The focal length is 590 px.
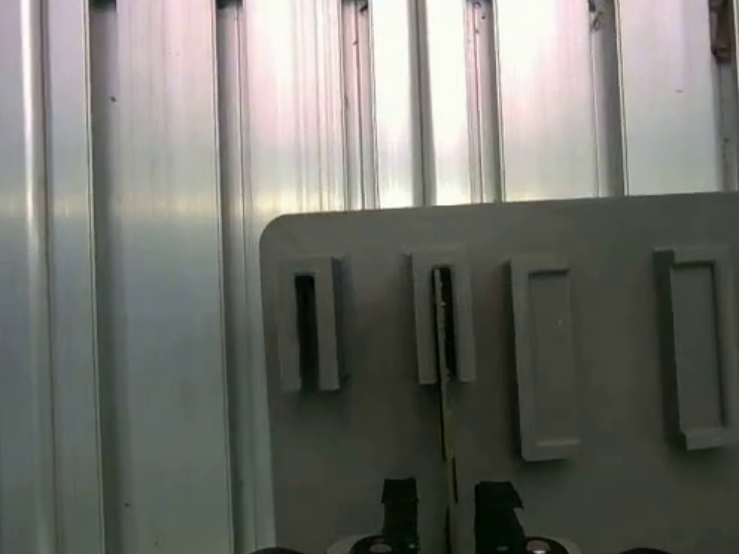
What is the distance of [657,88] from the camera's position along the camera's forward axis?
0.601ft

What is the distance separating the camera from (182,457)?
186 millimetres

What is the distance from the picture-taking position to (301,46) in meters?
0.188

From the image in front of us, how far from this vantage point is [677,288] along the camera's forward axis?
0.546 feet

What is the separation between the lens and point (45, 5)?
19.1cm

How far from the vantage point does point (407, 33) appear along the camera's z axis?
0.187m

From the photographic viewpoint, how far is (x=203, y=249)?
18.8 centimetres

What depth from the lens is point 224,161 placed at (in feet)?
0.619

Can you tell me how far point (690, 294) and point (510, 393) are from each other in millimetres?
60

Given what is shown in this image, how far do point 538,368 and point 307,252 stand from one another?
0.076 metres

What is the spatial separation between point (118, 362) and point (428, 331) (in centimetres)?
9.8

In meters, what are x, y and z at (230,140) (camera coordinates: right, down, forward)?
(-0.044, -0.043, 0.189)

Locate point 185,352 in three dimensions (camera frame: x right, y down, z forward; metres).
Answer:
(-0.057, 0.023, 0.187)

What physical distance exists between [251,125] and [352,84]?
0.114ft

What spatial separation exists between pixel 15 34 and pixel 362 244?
128 millimetres

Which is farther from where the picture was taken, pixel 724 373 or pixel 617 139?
pixel 617 139

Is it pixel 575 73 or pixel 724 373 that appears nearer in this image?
pixel 724 373

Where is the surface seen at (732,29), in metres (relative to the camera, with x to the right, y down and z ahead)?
(0.119, -0.081, 0.184)

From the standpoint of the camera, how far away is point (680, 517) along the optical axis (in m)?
0.173

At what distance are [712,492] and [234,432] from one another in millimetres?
148
